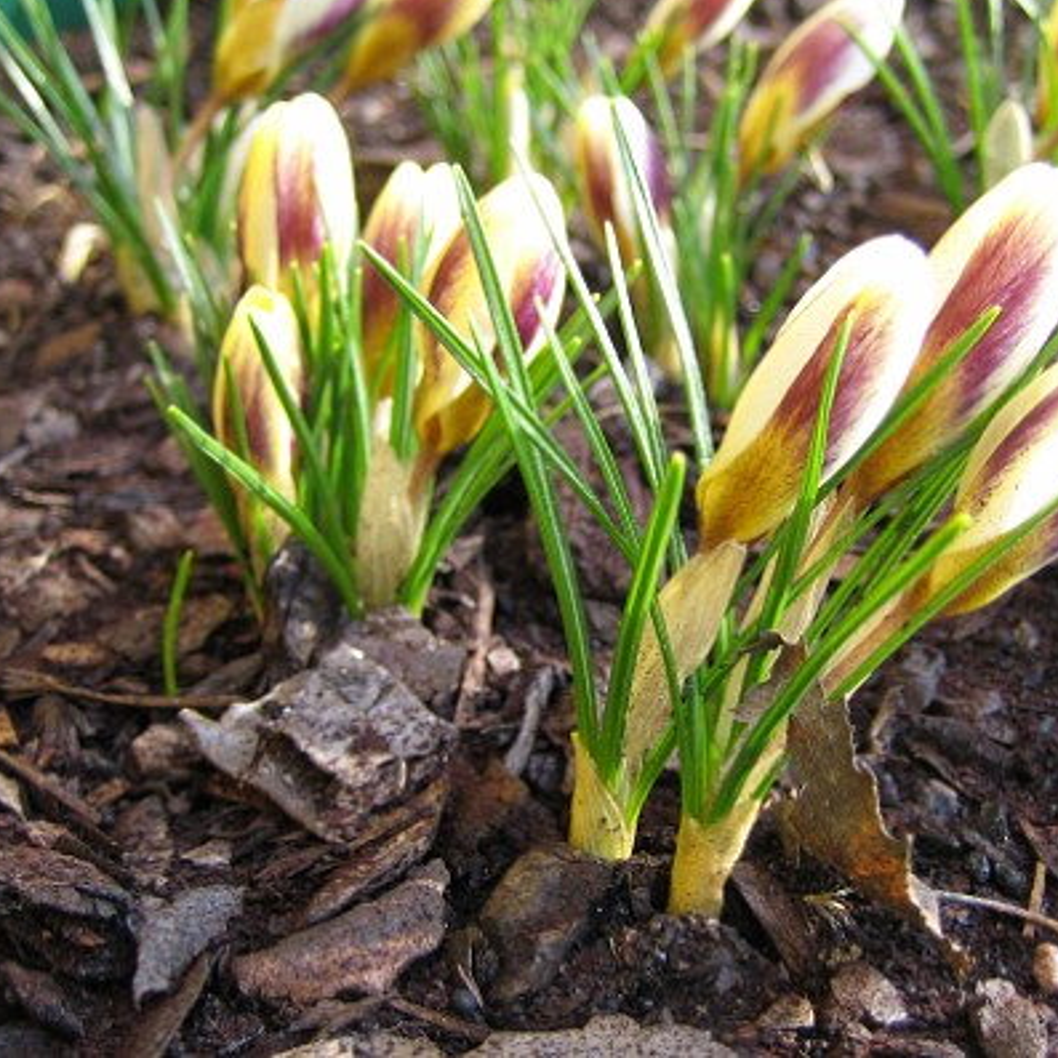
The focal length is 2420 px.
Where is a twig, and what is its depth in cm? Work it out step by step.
Location: (115, 699)
Opposite edges: (6, 683), (246, 699)
Span in pixels = √((246 - 6)² + (699 - 683)²) = 241 px
Physical span ≈ 3.8 cm
Depth = focal length · physical span / span in pixels = 2420 · 3.8 / 241 = 38.2 cm
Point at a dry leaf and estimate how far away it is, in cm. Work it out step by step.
Location: (851, 819)
Opposite edges: (792, 715), (955, 966)
Span in pixels = √((955 - 792)² + (966 - 715)²) = 299 px
Physical span ≈ 4.0 cm
Depth = focal length · physical span / span in pixels = 2420 · 4.0 / 299 = 32.4 cm
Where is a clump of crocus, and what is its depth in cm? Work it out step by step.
Location: (438, 369)
Opposite edges: (363, 598), (513, 177)
Span in pixels = √((513 - 363)² + (598 - 177)²) = 447 px
Physical span ≈ 6.6 cm
Depth = focal length · physical span / span in pixels = 2420 · 6.6 / 447 = 35.7 cm
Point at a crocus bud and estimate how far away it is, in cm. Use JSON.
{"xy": [979, 281], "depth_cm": 30.1}
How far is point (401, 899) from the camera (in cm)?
33.8
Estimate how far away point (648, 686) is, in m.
0.321
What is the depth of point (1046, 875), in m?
0.349
